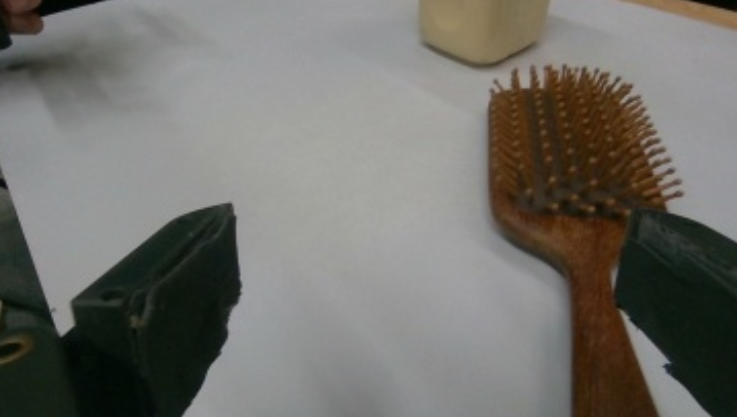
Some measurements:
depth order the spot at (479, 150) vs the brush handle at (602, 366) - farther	the spot at (479, 150)
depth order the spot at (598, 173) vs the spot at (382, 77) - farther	the spot at (382, 77)
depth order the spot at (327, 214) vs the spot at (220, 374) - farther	the spot at (327, 214)
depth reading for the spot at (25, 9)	0.347 m
